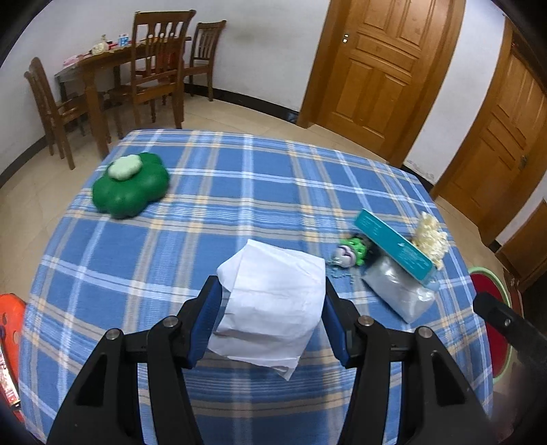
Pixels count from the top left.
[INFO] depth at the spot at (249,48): 141 cm
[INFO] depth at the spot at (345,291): 17 cm
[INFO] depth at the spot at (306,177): 27 cm
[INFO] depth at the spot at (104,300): 12 cm
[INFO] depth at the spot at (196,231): 19 cm
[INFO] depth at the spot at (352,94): 149 cm
